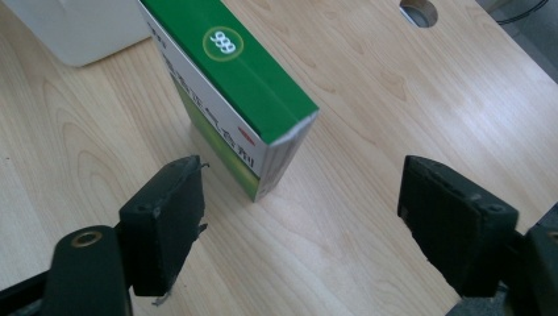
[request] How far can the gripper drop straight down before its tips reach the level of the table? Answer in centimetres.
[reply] 13.4
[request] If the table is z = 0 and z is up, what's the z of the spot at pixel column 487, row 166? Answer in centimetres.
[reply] 0.0
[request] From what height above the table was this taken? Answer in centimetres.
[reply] 24.1
